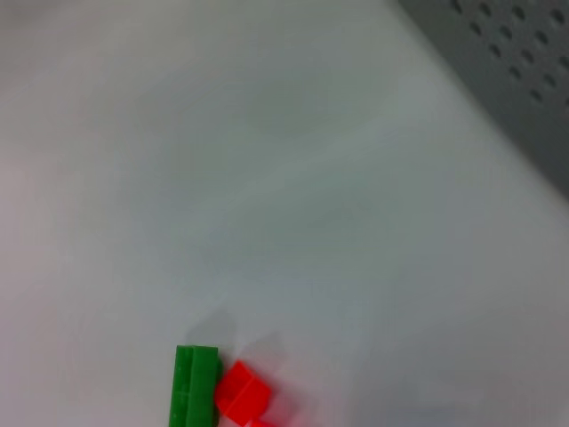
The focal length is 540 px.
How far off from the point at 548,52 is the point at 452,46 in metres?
0.049

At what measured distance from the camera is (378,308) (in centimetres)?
20.2

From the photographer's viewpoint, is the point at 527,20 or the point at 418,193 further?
the point at 418,193

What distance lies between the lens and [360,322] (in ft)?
0.659

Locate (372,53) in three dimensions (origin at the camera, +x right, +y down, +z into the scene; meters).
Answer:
(0.035, -0.068, 0.228)

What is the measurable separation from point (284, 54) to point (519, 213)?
115 millimetres

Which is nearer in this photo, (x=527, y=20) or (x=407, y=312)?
(x=527, y=20)

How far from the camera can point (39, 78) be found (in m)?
0.230

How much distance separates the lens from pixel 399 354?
0.198 m

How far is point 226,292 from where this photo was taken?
20.5cm

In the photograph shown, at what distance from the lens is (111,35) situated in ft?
0.768

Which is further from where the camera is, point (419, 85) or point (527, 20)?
point (419, 85)

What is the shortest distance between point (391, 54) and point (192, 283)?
0.125 metres

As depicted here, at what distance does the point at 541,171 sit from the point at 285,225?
0.331 ft

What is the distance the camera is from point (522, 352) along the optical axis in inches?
7.74

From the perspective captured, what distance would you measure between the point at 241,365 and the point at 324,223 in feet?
0.203

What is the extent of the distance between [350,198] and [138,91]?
10.0 centimetres

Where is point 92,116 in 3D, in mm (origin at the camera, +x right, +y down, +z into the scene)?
(-82, -41, 225)

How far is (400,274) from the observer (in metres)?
0.205

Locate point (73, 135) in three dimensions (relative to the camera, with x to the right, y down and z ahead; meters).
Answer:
(-0.089, -0.033, 0.223)

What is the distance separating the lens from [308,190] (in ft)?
0.703
